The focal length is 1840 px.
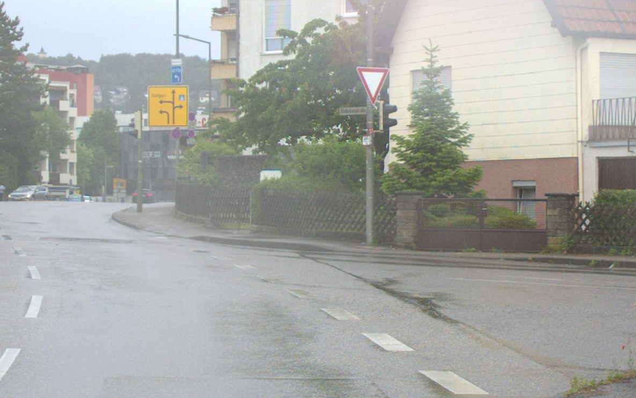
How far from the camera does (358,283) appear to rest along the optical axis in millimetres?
24205

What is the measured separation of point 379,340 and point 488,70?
24711mm

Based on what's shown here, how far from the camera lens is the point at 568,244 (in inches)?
1326

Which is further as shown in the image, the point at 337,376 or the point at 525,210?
the point at 525,210

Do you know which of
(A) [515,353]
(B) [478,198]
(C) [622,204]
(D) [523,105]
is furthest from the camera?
(D) [523,105]

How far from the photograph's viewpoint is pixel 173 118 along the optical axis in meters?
67.1

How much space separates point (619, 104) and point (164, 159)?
1254 inches

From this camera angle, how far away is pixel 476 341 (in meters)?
16.6

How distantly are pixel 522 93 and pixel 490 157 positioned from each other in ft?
6.21

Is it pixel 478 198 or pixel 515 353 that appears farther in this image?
pixel 478 198

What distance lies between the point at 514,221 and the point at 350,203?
5328mm

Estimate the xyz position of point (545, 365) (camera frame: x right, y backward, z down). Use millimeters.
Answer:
(1866, -15089, 1355)

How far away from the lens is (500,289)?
2317cm

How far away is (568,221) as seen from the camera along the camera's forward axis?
33763 mm

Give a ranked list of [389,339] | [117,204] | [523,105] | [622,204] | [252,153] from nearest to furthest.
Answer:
1. [389,339]
2. [622,204]
3. [523,105]
4. [252,153]
5. [117,204]

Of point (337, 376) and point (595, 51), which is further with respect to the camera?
point (595, 51)

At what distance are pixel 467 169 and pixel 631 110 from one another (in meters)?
3.82

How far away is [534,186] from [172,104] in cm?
2951

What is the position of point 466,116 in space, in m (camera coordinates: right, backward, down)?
(3.01, -37.23, -1.65)

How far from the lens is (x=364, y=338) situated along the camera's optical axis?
16.5 m

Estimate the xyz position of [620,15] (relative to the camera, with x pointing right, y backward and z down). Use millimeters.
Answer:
(6193, -37731, -3738)

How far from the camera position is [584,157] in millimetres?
37740

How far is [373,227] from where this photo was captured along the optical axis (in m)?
37.5
